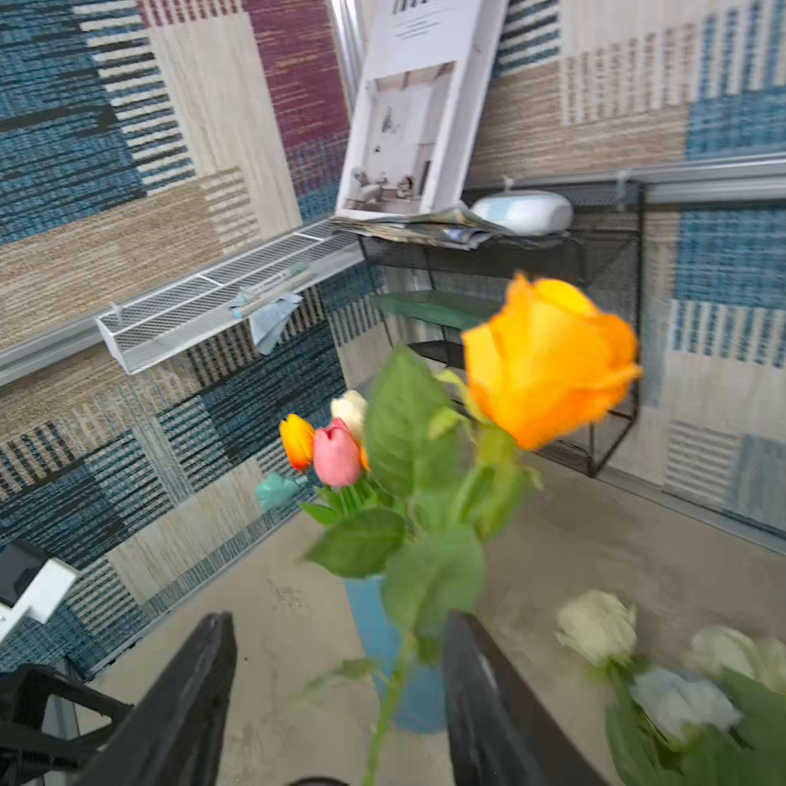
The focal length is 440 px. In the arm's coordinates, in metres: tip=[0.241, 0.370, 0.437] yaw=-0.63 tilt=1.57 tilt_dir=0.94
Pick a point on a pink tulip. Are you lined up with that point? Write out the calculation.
Pink tulip: at (338, 462)
Where the gripper would land if lowered straight down: below the image
Error right in the image ≈ -0.025 m
Error up in the image ≈ 0.197 m
Image right, in the arm's axes = (cos(yaw), sin(yaw)) = (cos(-0.63), sin(-0.63)) = (0.808, -0.589)
Image up, in the arm's axes = (-sin(yaw), cos(yaw)) = (0.589, 0.808)
Move = error right × image right + error up × image up = -0.025 × (0.808, -0.589) + 0.197 × (0.589, 0.808) = (0.096, 0.174) m
Target = tip + move = (0.241, 0.370) + (0.096, 0.174) = (0.337, 0.544) m
Distance to move = √(0.096² + 0.174²) = 0.199 m
Lined up (within 0.02 m)? 0.199 ≥ 0.02, so no
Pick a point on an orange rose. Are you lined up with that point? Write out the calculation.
Orange rose: at (551, 355)
Where the gripper would land if lowered straight down: below the image
Error right in the image ≈ 0.080 m
Error up in the image ≈ 0.084 m
Image right, in the arm's axes = (cos(yaw), sin(yaw)) = (cos(-0.63), sin(-0.63)) = (0.808, -0.589)
Image up, in the arm's axes = (-sin(yaw), cos(yaw)) = (0.589, 0.808)
Move = error right × image right + error up × image up = 0.080 × (0.808, -0.589) + 0.084 × (0.589, 0.808) = (0.114, 0.021) m
Target = tip + move = (0.241, 0.370) + (0.114, 0.021) = (0.355, 0.391) m
Distance to move = √(0.114² + 0.021²) = 0.116 m
Lined up (within 0.02 m)? 0.116 ≥ 0.02, so no
